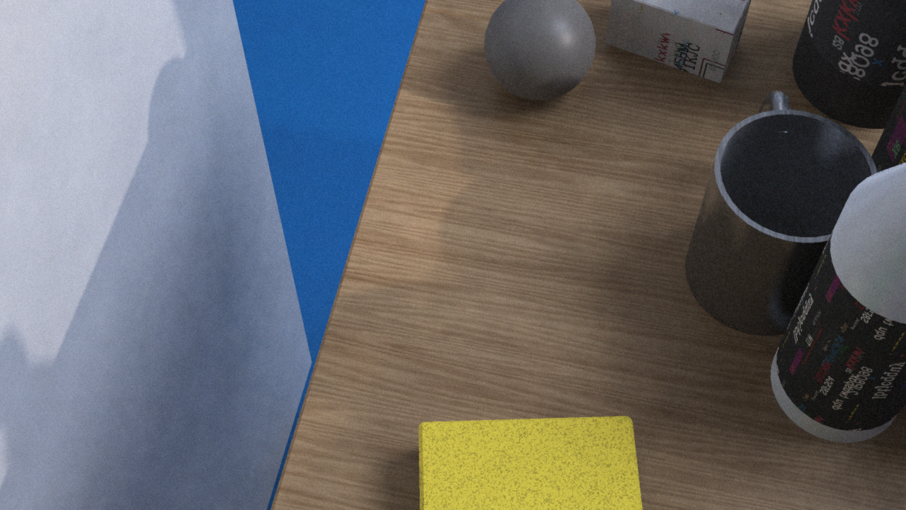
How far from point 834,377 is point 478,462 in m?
0.176

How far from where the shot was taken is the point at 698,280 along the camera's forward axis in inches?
26.97

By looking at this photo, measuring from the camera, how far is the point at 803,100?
772mm

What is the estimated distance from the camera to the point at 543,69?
28.57 inches

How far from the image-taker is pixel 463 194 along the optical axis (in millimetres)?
736

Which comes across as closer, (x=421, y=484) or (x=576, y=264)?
(x=421, y=484)

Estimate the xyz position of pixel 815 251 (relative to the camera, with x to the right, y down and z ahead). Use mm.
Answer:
(177, -2, 612)

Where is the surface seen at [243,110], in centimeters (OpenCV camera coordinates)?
(-18.9, -13.0, 113.0)

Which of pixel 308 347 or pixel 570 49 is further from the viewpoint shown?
pixel 308 347

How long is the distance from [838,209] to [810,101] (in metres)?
0.118

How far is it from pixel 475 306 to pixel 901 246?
24.9 centimetres

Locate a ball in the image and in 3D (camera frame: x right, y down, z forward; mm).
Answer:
(539, 47), at (50, -119, 720)

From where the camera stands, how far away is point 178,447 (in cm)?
112.1

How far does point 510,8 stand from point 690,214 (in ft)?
0.520

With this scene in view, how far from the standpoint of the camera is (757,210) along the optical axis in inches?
28.40

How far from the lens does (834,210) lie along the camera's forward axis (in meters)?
0.680

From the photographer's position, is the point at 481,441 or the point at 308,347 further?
the point at 308,347

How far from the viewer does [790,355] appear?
2.081ft
